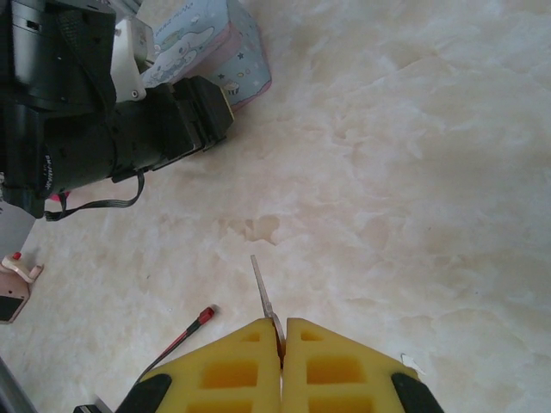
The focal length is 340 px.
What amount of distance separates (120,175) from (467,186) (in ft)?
0.842

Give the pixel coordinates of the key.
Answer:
[263, 288]

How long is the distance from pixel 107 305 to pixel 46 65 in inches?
11.78

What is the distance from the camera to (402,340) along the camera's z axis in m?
0.215

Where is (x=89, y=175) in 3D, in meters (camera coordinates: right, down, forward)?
(-0.129, -0.024, 0.233)

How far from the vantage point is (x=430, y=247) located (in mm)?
226

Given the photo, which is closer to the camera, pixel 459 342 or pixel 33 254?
pixel 459 342

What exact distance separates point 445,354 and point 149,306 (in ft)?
0.932

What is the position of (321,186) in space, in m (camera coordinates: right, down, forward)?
(0.039, -0.021, 0.292)

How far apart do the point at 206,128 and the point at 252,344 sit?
26.5 cm

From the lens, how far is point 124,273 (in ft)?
1.324

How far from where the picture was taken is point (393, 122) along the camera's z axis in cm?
27.5

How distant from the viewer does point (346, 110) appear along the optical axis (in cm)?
30.6

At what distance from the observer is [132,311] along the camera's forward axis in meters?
0.371

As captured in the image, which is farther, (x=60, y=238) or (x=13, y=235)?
(x=13, y=235)

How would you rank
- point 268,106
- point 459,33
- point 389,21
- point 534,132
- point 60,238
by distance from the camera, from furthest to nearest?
point 60,238 > point 268,106 > point 389,21 > point 459,33 > point 534,132

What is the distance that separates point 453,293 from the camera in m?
0.209

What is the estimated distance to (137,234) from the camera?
0.417 m
